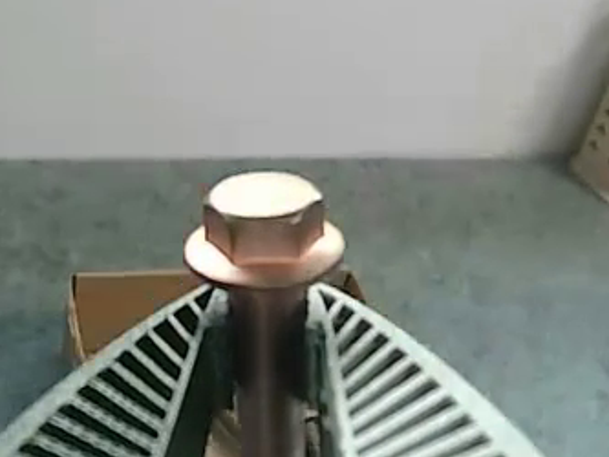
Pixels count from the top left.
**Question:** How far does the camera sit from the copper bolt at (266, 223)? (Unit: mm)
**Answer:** 111 millimetres.

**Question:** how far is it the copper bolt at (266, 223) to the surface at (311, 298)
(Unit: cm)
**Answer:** 2.0 centimetres.

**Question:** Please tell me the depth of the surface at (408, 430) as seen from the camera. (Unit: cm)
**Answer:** 9.7 centimetres.

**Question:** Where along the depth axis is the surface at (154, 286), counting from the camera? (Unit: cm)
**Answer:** 40.1 centimetres.

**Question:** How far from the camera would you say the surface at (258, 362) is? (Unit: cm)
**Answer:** 12.3 centimetres.

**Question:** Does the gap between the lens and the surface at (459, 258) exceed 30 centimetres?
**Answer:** Yep.

